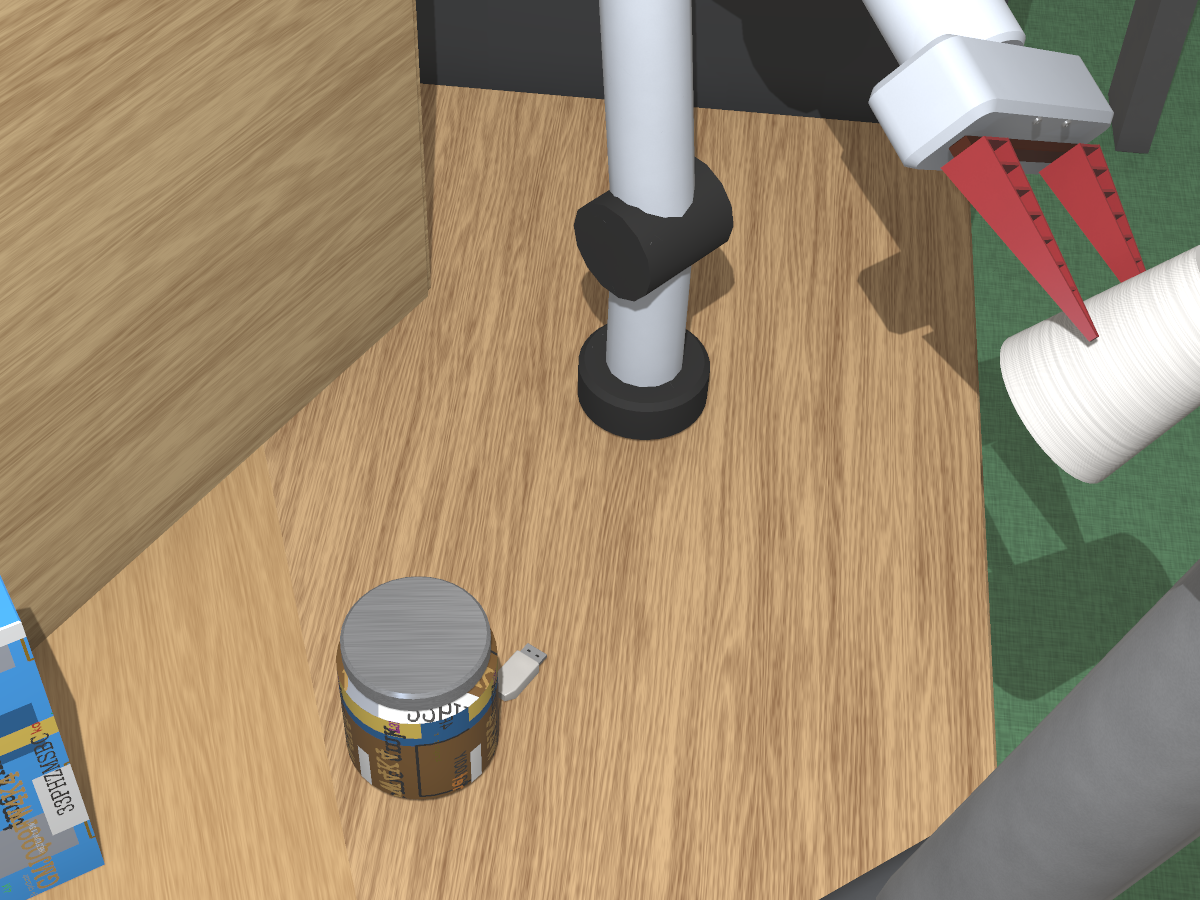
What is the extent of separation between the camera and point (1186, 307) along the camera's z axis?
0.838 metres

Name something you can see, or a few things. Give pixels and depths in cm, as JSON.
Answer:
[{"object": "plug", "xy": [519, 672], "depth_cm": 108.5}]

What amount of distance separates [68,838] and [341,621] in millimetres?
214

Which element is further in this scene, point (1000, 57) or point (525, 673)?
point (525, 673)

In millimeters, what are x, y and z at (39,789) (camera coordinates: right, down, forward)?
(-279, 169, 930)

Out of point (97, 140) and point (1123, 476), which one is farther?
point (1123, 476)

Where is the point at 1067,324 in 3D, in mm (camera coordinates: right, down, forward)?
(220, -59, 878)

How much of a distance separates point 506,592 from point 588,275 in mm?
284

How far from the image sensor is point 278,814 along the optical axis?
3.378 feet

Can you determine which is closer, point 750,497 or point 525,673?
point 525,673

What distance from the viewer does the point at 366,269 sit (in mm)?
1215

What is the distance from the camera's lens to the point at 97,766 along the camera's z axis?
104.6 centimetres

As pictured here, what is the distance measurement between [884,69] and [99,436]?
67.7 centimetres

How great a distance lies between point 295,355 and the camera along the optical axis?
1191 mm

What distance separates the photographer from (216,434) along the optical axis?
3.791 ft

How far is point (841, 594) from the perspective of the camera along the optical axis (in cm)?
114.1

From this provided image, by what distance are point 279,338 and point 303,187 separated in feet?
0.344

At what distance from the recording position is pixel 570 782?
3.441 feet
